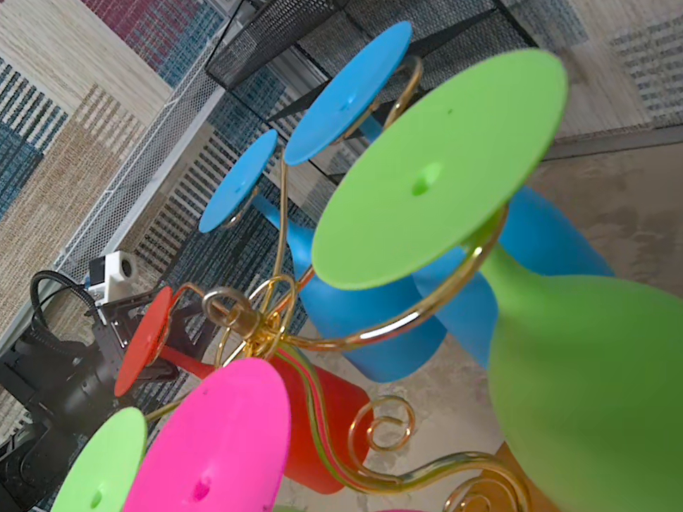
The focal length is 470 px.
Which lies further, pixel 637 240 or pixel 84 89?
pixel 84 89

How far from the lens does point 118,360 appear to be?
405 mm

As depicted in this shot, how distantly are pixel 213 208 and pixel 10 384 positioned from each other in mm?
297

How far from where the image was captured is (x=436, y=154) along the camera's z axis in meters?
0.146

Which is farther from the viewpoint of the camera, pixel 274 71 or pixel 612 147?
pixel 274 71

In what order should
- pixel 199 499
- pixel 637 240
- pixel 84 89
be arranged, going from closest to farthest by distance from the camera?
pixel 199 499
pixel 637 240
pixel 84 89

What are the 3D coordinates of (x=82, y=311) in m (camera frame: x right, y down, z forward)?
(-0.428, 0.084, 0.711)

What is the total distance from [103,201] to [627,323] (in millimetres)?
705

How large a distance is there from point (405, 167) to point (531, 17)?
1.684ft

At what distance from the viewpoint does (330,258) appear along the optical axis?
147 millimetres

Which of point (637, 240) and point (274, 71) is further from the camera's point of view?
point (274, 71)

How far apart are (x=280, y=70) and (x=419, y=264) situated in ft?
2.708

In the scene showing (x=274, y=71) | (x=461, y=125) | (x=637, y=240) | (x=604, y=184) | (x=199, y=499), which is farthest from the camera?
(x=274, y=71)

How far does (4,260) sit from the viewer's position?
648 millimetres

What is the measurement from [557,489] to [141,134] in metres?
0.747

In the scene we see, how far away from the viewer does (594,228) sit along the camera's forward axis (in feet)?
1.845

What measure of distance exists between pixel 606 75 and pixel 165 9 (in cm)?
61.2

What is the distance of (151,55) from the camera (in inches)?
29.74

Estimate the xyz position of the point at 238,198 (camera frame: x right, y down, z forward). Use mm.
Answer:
(-62, -31, 276)

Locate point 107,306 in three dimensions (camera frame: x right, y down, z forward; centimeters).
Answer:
(-22.2, 4.3, 41.4)

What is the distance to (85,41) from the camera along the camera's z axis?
701 millimetres

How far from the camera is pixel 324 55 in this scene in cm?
80.1

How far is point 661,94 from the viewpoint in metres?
0.588
